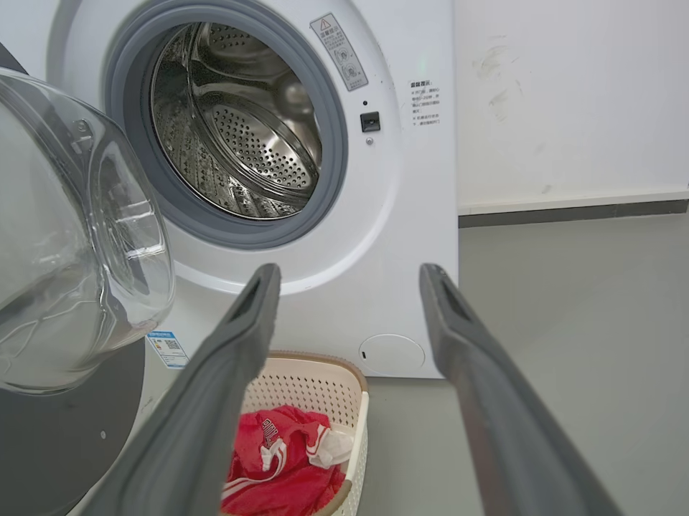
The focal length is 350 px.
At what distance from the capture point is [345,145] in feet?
1.48

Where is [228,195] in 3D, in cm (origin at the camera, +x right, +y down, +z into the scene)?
(-26.4, -14.4, 80.1)

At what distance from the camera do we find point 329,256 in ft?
1.79

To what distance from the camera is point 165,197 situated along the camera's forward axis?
54.2 centimetres

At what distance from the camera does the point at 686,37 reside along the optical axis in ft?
2.53

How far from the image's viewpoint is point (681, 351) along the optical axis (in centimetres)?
62.7

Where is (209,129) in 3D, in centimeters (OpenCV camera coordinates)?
(-31.9, -30.6, 82.9)

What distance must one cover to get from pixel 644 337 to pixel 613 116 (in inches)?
22.31

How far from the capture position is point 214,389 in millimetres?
71

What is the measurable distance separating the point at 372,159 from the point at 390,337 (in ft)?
0.99

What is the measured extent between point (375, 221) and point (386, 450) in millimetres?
379

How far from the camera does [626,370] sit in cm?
62.0

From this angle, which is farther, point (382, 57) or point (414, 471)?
point (414, 471)

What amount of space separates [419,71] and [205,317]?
52.8 centimetres

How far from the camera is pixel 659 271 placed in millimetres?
801

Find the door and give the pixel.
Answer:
(16, 230)

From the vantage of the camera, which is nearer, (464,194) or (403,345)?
(403,345)

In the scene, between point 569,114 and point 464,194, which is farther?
point 464,194
